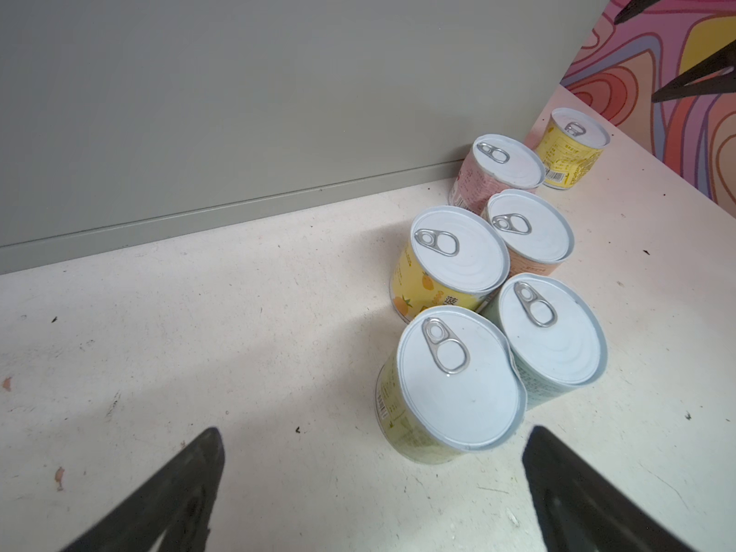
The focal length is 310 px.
Can you tell how much farther the camera is from point [481, 61] than from the neighbour at [550, 329]? Roughly is fine. 6 cm
How far is point [118, 422] away from the neighbour at [550, 329]? Roughly is fine. 27 cm
Estimate depth: point [457, 343]. Roughly is fine. 18 cm
How much more distant than point [227, 92] is point [584, 406]? Roughly is fine. 5 cm
What's the depth of point [118, 422] in this frame? Roughly is fine. 18 cm
What depth would a depth sensor at the camera report for point [269, 392]? Roughly is fine. 20 cm
distance from point [269, 392] to point [68, 271]? Roughly is fine. 17 cm
How far is point [68, 271] from me, looking through this camera? Roughly is fine. 22 cm
